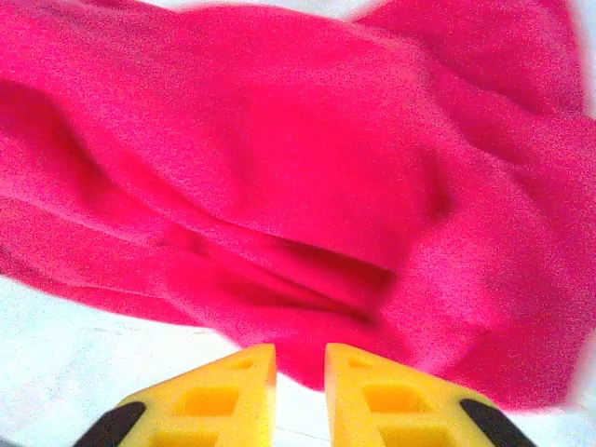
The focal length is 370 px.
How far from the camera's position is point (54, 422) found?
38.3cm

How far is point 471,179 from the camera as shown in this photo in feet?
0.435

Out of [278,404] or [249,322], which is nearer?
[249,322]

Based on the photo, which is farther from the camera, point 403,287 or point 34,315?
point 34,315

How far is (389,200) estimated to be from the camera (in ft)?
0.457

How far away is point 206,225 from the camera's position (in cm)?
15.6

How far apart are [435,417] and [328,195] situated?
9.7cm

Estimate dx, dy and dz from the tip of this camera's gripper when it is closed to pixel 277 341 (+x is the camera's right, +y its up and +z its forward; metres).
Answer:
(-0.008, -0.012, 0.055)

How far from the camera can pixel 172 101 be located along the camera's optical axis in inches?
5.92

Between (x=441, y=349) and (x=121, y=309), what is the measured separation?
0.256m

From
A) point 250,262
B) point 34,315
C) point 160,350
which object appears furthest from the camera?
point 34,315

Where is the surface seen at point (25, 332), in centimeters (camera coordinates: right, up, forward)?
(-29.3, -11.8, 39.5)

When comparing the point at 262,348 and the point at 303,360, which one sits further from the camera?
the point at 303,360

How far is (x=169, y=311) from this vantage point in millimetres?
276

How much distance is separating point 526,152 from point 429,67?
0.178ft

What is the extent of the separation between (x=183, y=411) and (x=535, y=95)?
176 mm

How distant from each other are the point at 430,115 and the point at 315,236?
65 millimetres

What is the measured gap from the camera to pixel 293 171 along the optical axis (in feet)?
0.486

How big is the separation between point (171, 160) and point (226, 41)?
0.215ft

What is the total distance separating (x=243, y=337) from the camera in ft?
0.511

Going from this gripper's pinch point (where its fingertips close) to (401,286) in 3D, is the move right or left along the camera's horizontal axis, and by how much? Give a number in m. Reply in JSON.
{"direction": "right", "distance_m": 0.039}

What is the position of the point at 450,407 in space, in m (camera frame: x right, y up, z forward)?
(0.026, -0.031, 0.061)

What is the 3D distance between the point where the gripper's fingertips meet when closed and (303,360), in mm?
54

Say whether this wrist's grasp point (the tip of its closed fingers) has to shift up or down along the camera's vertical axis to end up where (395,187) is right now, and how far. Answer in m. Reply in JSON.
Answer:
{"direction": "up", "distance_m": 0.049}

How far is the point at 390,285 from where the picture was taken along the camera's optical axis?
0.466 feet

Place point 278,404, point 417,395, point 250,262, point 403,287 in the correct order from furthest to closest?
point 278,404
point 250,262
point 403,287
point 417,395

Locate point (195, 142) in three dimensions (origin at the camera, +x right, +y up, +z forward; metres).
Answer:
(-0.040, 0.033, 0.147)
